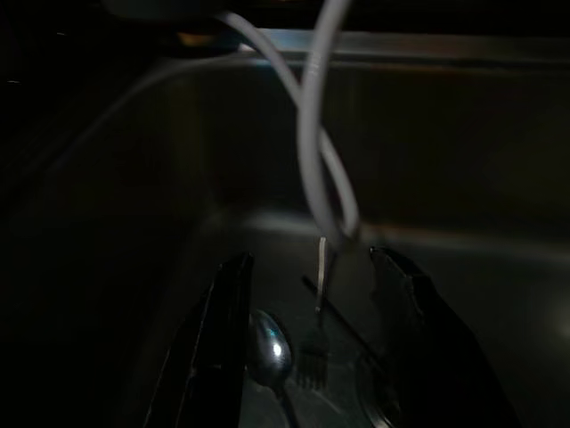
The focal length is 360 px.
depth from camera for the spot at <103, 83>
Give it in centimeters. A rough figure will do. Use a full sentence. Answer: The camera sees the spot at <103, 83> at a depth of 27 centimeters.
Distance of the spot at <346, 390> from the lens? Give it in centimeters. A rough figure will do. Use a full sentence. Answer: From where the picture was taken, the spot at <346, 390> is about 30 centimeters away.
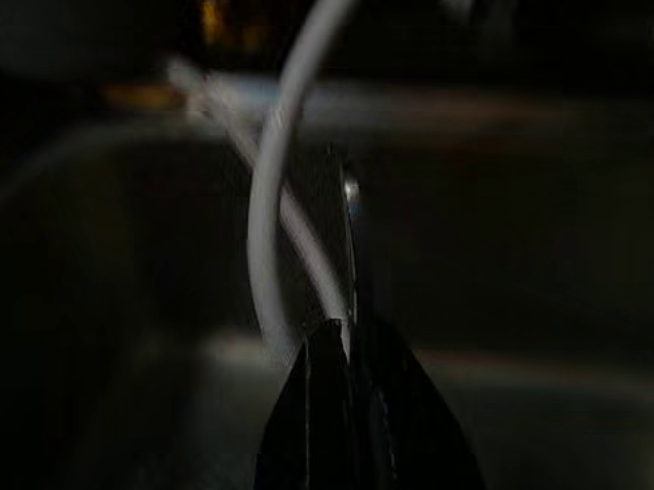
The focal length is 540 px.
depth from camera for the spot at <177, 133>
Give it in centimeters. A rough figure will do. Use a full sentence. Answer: The camera sees the spot at <177, 133> at a depth of 31 centimeters.
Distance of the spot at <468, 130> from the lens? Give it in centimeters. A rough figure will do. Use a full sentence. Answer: From where the picture was taken, the spot at <468, 130> is about 30 centimeters away.
